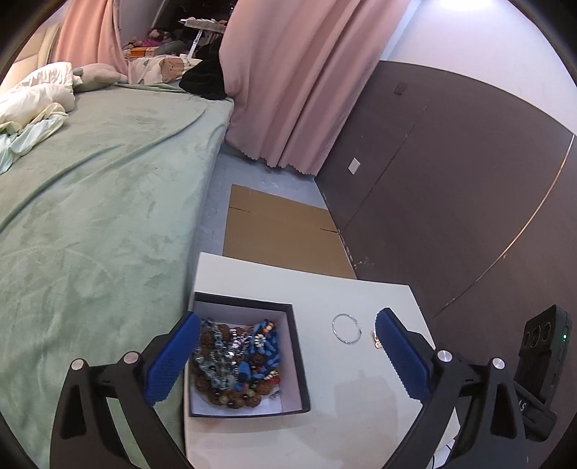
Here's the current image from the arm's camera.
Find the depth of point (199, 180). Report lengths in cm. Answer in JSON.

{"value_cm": 44.4}

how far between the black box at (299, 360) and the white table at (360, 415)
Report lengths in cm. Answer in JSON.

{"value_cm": 13.7}

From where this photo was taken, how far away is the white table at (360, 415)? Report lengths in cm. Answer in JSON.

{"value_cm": 21.4}

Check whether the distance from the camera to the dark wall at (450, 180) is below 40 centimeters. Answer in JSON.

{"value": false}

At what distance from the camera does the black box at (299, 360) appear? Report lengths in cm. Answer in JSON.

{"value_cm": 19.3}

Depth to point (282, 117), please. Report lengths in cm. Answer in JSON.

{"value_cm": 131.5}

